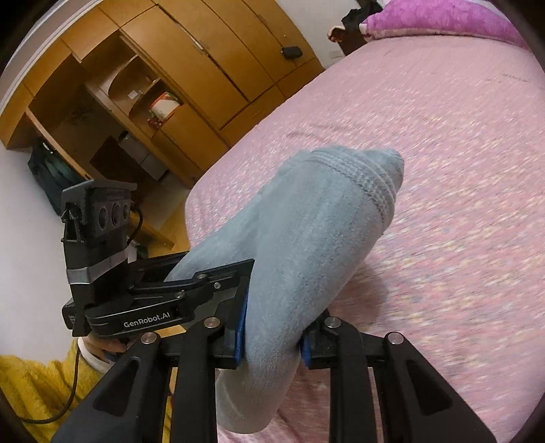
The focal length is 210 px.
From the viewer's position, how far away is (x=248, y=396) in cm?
7.5

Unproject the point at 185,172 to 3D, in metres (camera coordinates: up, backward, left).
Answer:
(0.674, -2.363, 1.068)

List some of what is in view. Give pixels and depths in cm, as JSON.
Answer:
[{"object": "ribbed waistband", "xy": [368, 177], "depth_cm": 7.8}, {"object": "bed", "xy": [443, 170], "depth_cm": 15.3}, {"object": "pants", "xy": [300, 245], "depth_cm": 8.4}]

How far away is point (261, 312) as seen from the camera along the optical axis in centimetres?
8.2

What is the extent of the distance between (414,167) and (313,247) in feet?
0.585

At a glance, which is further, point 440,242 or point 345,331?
point 440,242

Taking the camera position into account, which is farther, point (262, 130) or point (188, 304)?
point (262, 130)

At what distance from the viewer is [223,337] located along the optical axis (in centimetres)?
7.1

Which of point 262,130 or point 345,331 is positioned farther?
point 262,130

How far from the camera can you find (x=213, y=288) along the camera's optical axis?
12.0 centimetres

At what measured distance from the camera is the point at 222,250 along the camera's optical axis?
5.68 inches

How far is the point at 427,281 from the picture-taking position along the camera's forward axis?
117 millimetres

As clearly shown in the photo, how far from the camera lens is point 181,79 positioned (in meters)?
1.448

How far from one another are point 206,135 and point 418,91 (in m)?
2.094

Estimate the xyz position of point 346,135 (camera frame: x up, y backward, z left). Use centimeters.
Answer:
(13.8, -28.2, -11.2)

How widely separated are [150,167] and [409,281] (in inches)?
185.91

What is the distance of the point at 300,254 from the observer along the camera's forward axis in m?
0.082

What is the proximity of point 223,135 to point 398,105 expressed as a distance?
6.509 feet
